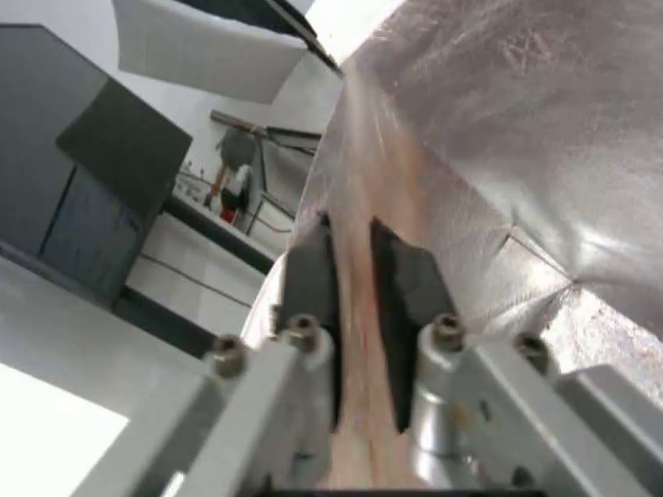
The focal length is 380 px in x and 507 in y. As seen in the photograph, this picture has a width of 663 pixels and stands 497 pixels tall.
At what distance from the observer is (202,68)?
1.582 meters

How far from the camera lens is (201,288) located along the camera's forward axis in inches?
45.43

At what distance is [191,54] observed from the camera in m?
1.479

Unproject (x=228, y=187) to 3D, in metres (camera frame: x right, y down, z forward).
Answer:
(-0.554, -0.246, 2.013)

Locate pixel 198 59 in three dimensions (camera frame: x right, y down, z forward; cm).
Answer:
(-53.7, -57.6, 150.3)

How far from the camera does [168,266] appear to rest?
1.113m

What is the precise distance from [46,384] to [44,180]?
0.290 metres

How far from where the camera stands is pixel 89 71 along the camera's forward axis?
1195 millimetres

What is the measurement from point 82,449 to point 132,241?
0.328 metres

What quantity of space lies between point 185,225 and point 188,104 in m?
1.434

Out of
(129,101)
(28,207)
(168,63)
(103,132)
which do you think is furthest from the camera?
(168,63)

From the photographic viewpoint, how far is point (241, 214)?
1.904 metres

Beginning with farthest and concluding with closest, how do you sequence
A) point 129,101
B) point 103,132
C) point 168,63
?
point 168,63 → point 129,101 → point 103,132

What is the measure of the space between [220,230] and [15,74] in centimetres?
65.7

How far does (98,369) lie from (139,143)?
0.544 metres

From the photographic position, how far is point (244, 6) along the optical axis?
1.480 meters

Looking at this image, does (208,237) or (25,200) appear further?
(208,237)

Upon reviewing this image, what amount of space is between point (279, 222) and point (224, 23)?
78.5 cm

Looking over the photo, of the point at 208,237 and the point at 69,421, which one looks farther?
the point at 208,237

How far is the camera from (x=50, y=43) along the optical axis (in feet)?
3.710

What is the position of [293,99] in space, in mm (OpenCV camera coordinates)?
(-289, -858, 2868)

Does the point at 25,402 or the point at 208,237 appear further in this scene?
the point at 208,237

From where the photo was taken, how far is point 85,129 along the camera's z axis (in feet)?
3.090
